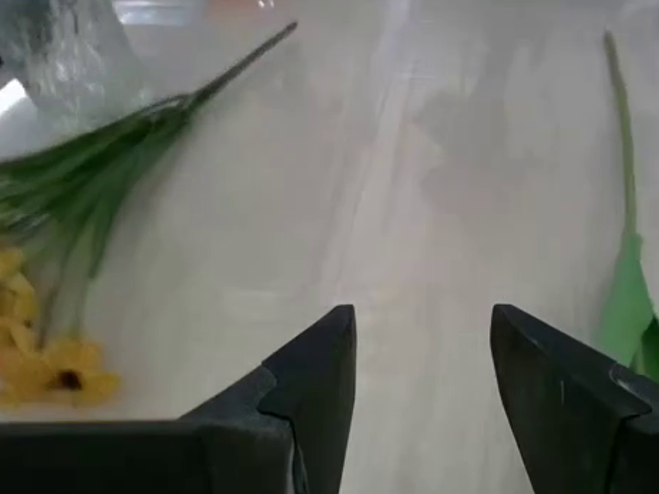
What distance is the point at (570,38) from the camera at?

about 0.313m

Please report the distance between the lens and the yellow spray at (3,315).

about 0.187m

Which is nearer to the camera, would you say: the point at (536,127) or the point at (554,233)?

the point at (554,233)

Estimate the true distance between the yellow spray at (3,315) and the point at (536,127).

about 0.269m

